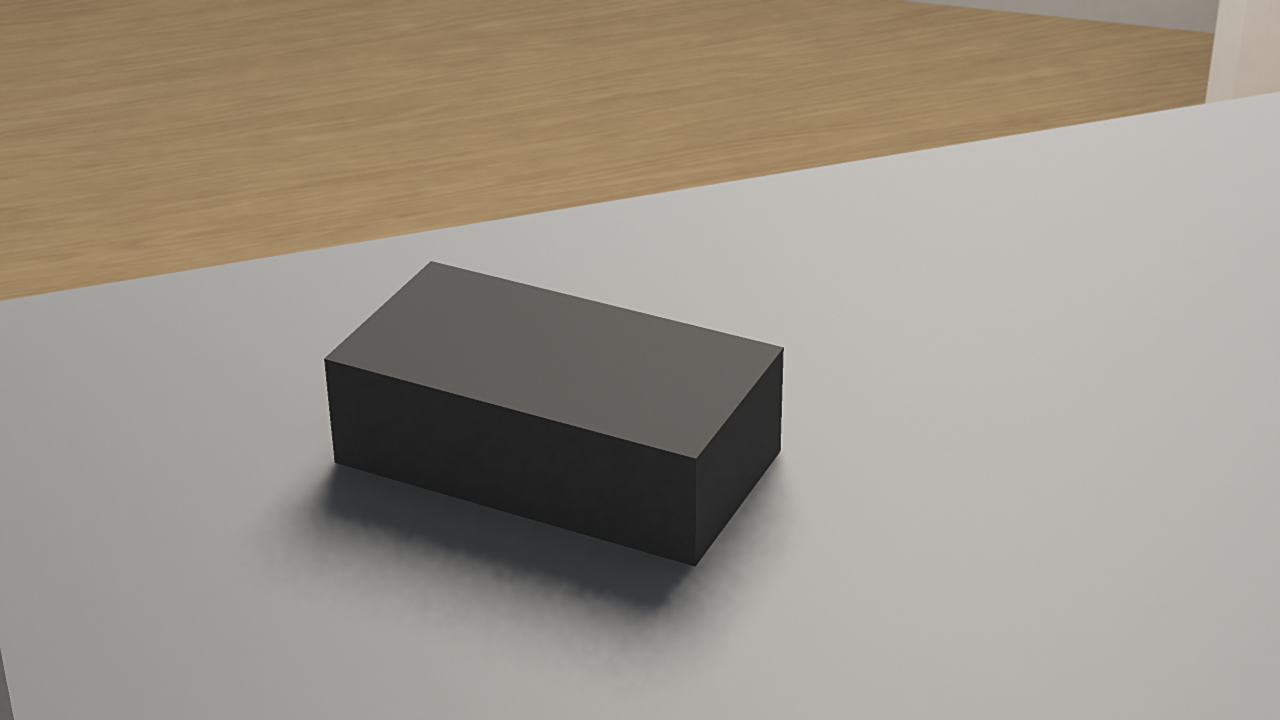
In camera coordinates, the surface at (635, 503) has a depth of 0.379 meters.
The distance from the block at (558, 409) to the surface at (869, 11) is 2.506 meters.
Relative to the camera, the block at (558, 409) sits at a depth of 0.381 meters.
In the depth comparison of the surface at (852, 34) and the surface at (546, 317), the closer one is the surface at (546, 317).
